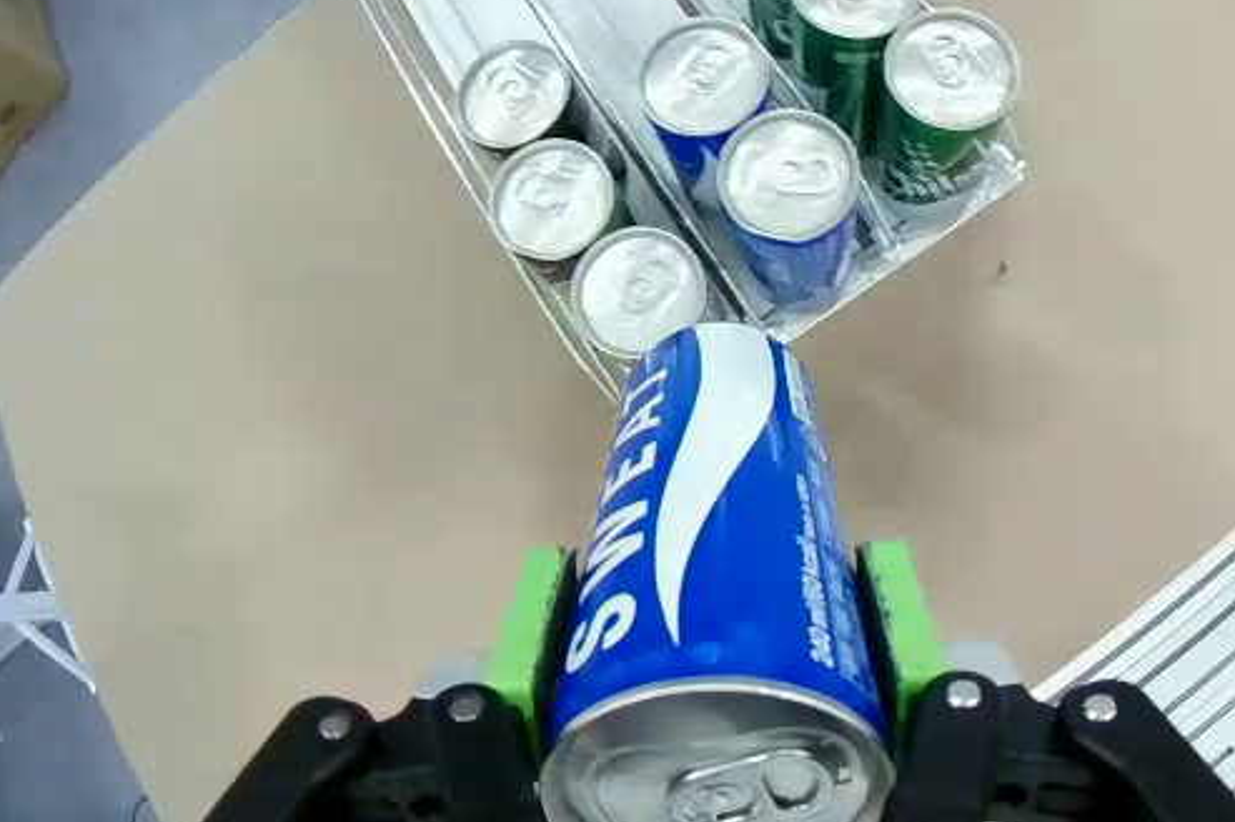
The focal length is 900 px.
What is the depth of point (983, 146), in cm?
35.5
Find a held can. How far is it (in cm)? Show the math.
Pixel: (712, 567)
Edge pixels: (576, 596), (859, 611)
Size in the image = √((859 - 576)² + (611 - 596)²) = 283 px
Real size ≈ 4.2 cm
Distance from the camera = focal length · real size / size in the image = 900 · 4.2 / 283 = 13.4 cm
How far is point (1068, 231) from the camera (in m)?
0.453
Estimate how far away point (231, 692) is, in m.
0.459
